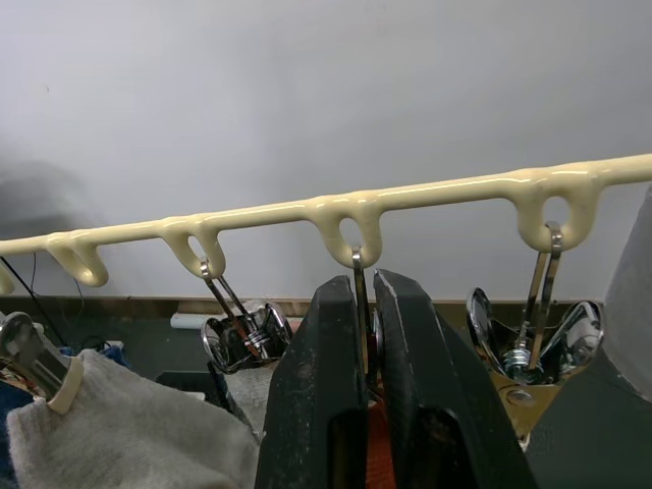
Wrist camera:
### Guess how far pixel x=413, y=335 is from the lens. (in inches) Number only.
2.8

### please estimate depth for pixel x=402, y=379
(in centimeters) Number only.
6.7

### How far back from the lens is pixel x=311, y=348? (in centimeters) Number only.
7.0

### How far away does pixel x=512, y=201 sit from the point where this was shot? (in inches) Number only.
4.0

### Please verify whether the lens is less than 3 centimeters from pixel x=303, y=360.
No.

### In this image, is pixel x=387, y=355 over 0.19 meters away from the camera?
No.

